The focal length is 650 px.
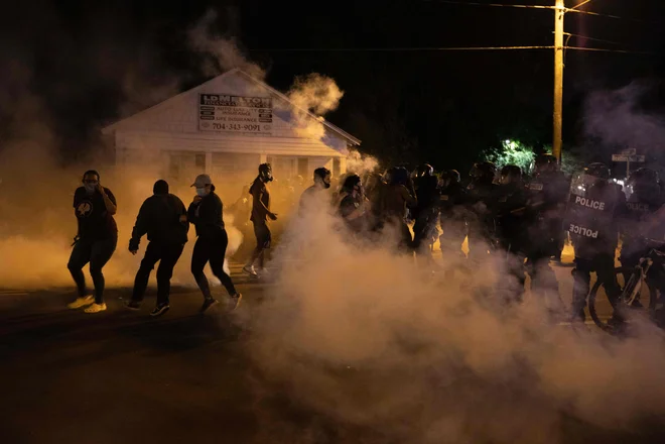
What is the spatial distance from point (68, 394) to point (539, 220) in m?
4.75

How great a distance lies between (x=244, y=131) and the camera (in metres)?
20.9

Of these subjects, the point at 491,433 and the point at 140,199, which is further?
the point at 140,199

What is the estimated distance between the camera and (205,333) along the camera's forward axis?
6.26 metres

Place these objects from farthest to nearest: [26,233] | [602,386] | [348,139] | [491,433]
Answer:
1. [348,139]
2. [26,233]
3. [602,386]
4. [491,433]

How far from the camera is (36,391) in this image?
4609 millimetres

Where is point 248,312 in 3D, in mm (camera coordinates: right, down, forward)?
(-930, 996, 7184)

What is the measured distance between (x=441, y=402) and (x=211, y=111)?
17444 millimetres

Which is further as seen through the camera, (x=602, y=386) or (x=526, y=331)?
(x=526, y=331)

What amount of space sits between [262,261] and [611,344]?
18.0 feet

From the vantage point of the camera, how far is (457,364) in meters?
5.23

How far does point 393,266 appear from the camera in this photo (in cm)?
837

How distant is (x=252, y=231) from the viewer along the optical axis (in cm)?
1160

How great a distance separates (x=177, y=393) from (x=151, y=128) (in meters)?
16.6

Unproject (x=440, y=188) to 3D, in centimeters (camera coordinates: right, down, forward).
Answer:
(145, -45, 873)

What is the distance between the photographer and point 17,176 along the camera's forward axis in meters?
13.5

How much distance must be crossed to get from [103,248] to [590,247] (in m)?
5.09

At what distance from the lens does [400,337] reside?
19.9 ft

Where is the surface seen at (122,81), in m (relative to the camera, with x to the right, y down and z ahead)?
(-6.12, -4.10, 18.95)

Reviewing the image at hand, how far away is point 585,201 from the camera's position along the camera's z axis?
641 centimetres

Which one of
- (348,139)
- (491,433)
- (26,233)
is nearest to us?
(491,433)

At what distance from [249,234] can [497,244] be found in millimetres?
5216
